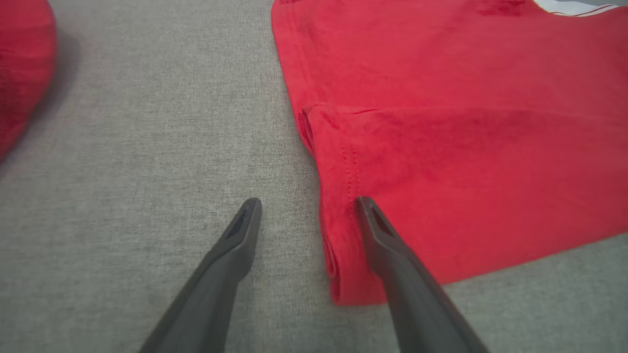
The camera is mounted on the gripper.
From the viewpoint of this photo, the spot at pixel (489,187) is 0.124 m away.
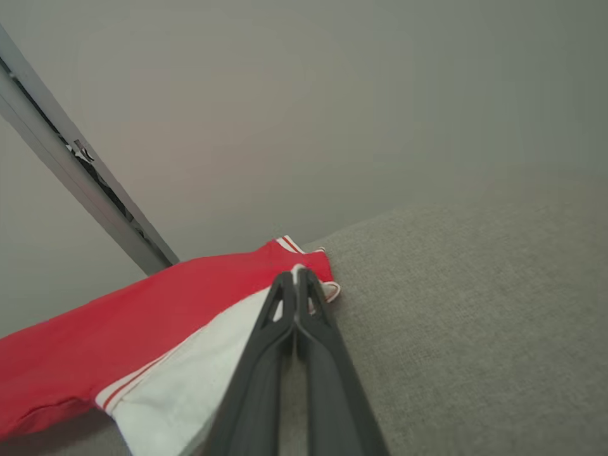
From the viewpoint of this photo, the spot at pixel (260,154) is 0.508 m away.
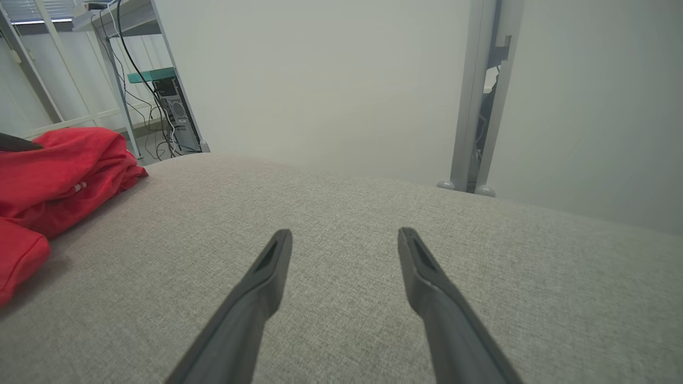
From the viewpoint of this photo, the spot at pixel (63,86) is 1.871 m away.
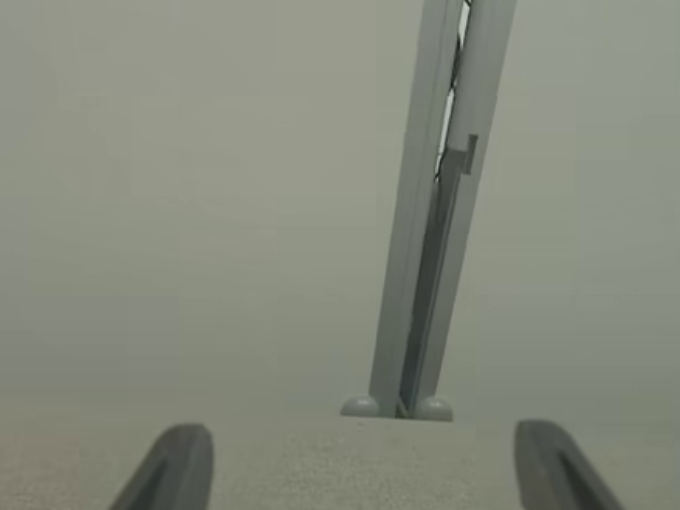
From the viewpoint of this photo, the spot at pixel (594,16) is 0.666 m away.
